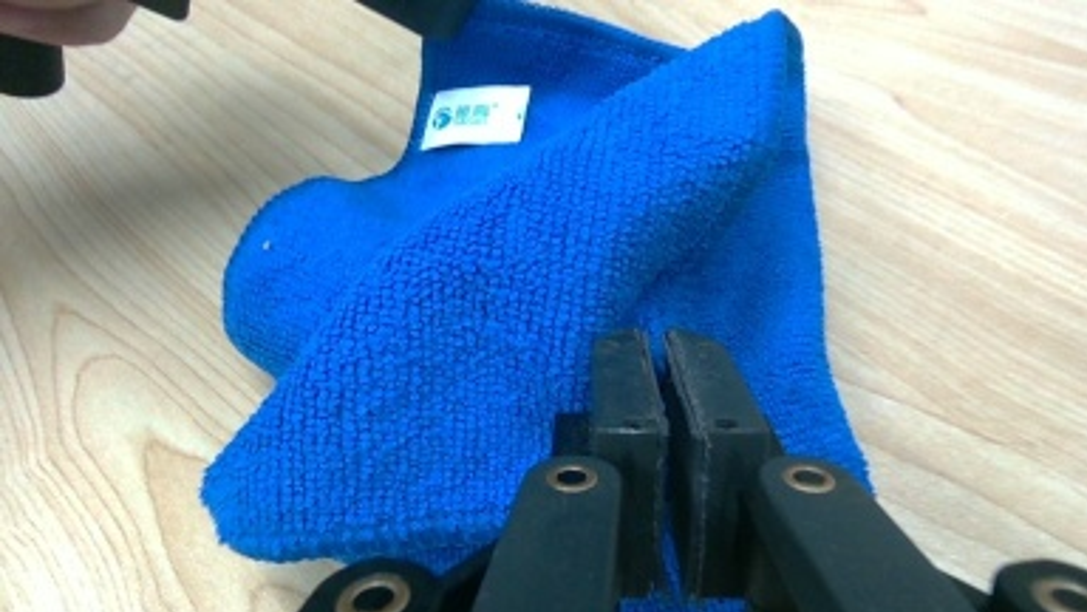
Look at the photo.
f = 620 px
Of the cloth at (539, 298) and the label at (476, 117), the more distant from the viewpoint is the label.
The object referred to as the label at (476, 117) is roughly 3.3 cm long.
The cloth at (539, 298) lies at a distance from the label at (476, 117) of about 11.0 cm.
